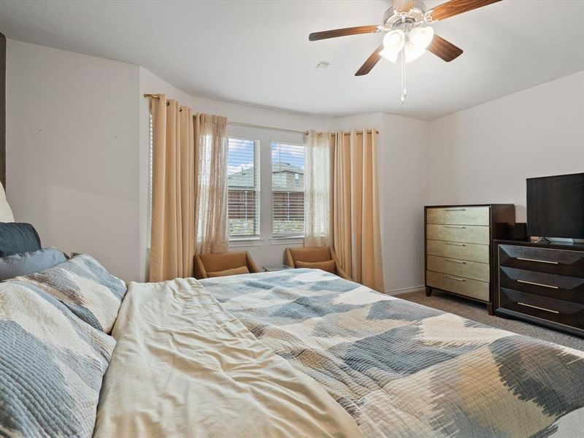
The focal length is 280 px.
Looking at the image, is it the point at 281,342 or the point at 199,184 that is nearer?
the point at 281,342

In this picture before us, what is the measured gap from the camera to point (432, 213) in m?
3.92

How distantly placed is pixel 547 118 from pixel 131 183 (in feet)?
14.5

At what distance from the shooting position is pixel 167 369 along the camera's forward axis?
875 mm

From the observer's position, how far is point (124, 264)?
258 centimetres

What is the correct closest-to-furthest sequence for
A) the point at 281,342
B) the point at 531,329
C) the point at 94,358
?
the point at 94,358, the point at 281,342, the point at 531,329

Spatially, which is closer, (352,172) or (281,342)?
(281,342)

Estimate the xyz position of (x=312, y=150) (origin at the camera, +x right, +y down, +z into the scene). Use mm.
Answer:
(291, -965, 3938)

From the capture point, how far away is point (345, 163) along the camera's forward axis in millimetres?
3941

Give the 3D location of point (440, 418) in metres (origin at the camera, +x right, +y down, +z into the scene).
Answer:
(0.37, 0.50, 0.70)

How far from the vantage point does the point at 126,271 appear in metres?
2.59

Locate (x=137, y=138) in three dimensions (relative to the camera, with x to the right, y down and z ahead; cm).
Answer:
(-144, -75, 262)

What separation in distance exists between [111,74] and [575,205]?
4.49m

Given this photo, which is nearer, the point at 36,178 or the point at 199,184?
the point at 36,178

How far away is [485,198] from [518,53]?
1807 mm

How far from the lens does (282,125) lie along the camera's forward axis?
3832 millimetres

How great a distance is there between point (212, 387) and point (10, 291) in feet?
2.16

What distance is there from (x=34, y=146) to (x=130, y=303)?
1.86m

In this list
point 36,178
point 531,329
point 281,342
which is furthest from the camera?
point 531,329

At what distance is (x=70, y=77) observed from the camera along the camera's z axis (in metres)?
2.39

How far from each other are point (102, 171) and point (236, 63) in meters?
1.55

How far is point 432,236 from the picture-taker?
3920 millimetres

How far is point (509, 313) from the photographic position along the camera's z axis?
3035 millimetres
